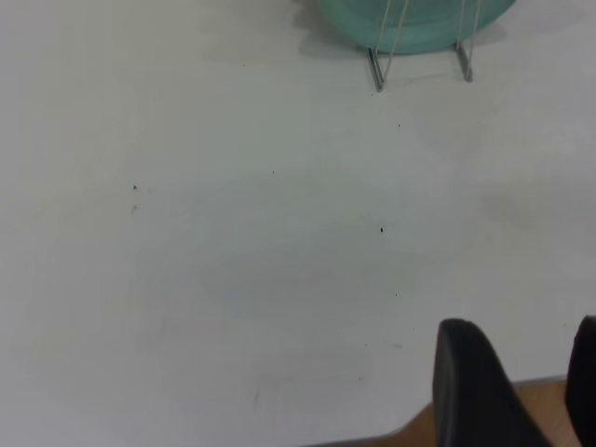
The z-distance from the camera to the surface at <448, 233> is 0.473 metres.
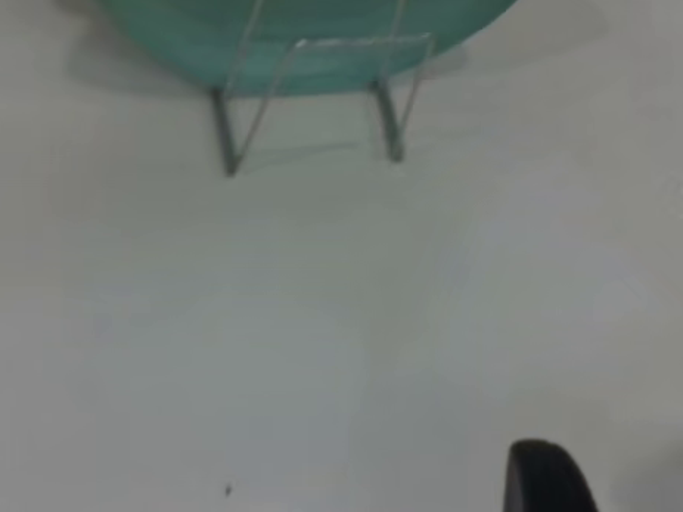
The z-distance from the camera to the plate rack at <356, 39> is 0.433 metres.
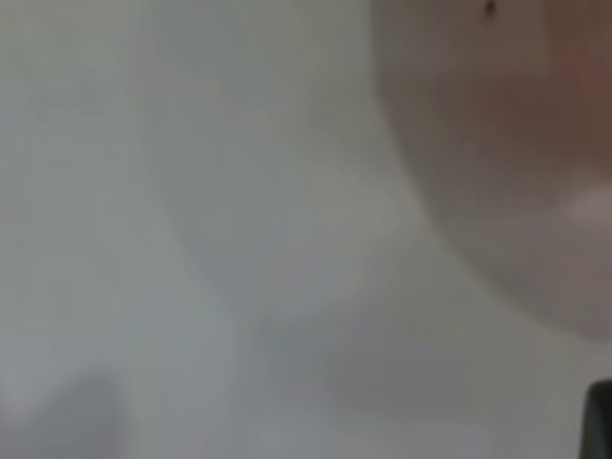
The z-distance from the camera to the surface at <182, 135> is 0.329 metres.
